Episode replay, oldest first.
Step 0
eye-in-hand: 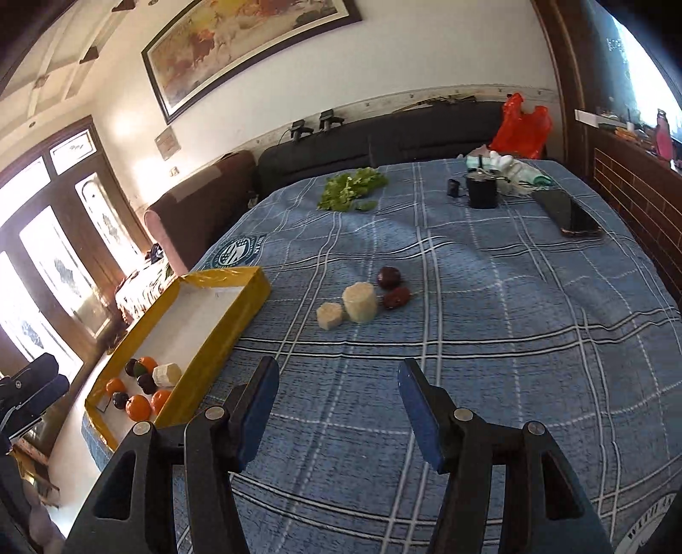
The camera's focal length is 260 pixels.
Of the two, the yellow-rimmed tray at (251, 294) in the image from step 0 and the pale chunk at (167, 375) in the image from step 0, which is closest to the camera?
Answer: The pale chunk.
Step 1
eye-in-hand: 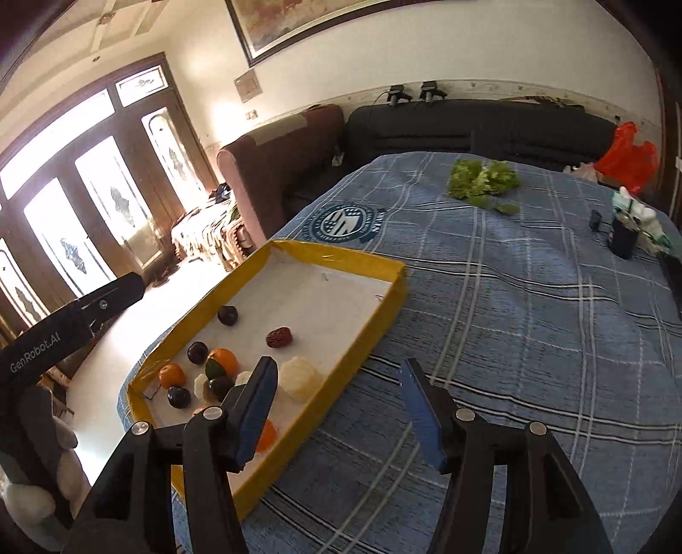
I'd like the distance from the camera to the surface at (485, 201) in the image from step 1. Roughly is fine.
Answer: About 38 centimeters.
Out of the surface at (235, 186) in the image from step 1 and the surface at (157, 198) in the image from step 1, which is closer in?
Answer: The surface at (235, 186) in the image from step 1.
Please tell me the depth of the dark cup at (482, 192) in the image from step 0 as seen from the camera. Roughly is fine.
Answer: About 35 centimeters.
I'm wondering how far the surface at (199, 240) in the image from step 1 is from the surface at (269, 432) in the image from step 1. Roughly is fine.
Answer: About 213 centimeters.
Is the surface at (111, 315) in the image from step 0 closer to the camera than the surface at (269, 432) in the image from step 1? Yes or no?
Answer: No.
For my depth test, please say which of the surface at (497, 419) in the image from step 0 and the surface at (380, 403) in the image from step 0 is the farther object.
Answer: The surface at (380, 403) in the image from step 0.
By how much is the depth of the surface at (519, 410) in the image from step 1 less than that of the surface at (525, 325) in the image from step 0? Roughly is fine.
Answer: 3 centimeters.
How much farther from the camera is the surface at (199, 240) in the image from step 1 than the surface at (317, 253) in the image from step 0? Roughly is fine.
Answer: 154 centimeters.
